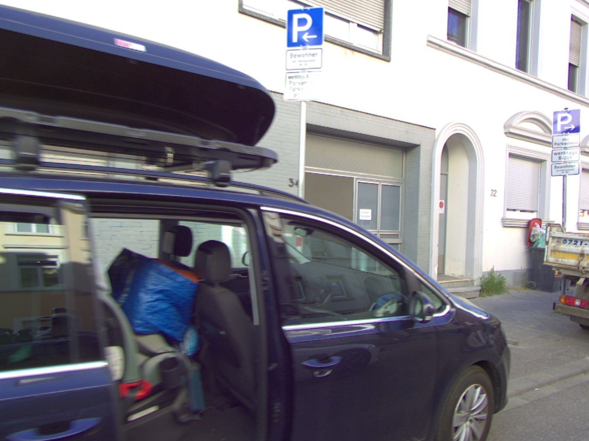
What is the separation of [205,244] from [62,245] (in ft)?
2.86

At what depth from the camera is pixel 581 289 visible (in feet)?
21.0

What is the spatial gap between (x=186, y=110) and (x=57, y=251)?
1.58 meters

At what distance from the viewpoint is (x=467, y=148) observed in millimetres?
9254

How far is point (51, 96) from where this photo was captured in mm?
2187

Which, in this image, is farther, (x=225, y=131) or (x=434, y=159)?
(x=434, y=159)

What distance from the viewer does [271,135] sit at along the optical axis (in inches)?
244

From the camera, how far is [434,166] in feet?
27.6

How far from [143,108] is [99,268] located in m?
0.97

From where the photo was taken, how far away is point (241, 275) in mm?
3517

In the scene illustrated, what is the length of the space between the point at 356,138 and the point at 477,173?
10.9 feet

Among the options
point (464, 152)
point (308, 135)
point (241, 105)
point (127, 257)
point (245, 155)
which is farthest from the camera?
point (464, 152)

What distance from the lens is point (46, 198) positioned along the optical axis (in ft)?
4.38

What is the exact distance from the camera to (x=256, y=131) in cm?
259

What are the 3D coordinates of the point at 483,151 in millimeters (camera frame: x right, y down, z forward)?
(4225, -1474, 9425)

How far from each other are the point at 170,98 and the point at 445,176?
8.46 metres

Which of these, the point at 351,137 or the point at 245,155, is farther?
the point at 351,137

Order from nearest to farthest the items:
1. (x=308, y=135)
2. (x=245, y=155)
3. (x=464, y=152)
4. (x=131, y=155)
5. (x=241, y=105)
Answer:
(x=131, y=155) → (x=245, y=155) → (x=241, y=105) → (x=308, y=135) → (x=464, y=152)

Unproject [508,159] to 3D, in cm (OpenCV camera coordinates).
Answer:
(530, -144, 1043)

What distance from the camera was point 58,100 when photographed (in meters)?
2.22

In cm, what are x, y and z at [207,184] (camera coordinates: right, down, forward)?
(-40, -16, 185)

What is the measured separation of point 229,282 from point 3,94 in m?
2.00
